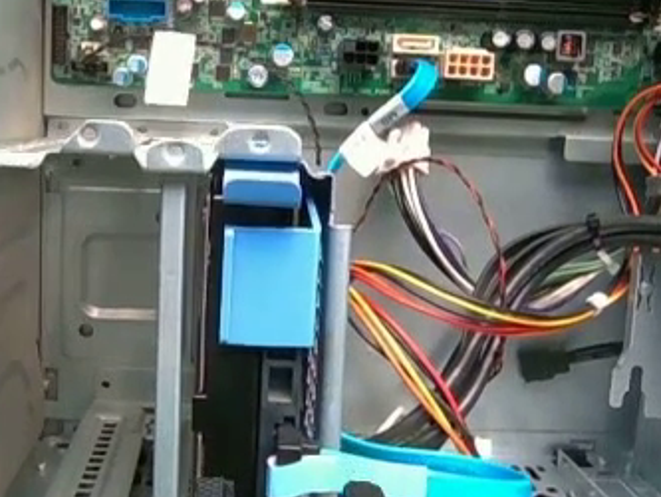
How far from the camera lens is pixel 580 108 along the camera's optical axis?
320mm

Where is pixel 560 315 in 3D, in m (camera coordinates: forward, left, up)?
(0.276, -0.077, -0.022)

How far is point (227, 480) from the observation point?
0.166 m

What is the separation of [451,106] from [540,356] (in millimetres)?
114

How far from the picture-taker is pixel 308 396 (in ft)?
0.609

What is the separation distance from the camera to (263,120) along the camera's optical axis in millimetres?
309

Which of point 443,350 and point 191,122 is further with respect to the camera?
point 443,350

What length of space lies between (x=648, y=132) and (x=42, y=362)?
0.855ft

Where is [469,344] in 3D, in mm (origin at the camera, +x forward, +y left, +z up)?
(278, -47, -33)

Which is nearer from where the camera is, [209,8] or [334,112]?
[209,8]

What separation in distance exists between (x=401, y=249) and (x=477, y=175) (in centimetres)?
4.3

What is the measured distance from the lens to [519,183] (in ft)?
1.099

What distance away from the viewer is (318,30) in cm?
29.8

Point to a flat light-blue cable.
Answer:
[403,480]

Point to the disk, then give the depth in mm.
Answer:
(263,390), 179 mm

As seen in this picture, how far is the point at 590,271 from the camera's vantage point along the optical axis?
31.1 centimetres

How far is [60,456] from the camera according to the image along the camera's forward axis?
0.295 metres

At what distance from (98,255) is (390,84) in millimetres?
137
